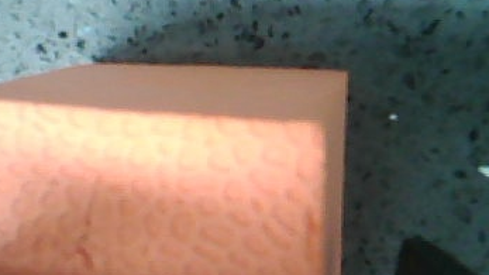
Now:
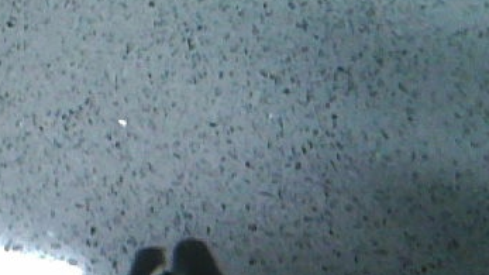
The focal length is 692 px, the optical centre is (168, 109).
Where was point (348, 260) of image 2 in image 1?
out of view
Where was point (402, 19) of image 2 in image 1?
out of view
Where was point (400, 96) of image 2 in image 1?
out of view
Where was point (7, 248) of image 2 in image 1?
out of view
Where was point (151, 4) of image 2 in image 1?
out of view
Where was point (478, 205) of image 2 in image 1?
out of view
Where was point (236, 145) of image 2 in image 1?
out of view
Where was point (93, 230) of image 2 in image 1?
out of view
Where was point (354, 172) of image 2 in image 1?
out of view
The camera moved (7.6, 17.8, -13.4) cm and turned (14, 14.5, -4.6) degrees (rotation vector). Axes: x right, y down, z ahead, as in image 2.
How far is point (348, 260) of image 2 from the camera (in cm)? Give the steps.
Match in image 1: out of view, so can't triangulate
Depth by eye ≈ 25.5 cm
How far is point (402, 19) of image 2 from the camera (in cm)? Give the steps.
Match in image 1: out of view, so can't triangulate
Depth by eye ≈ 26.4 cm
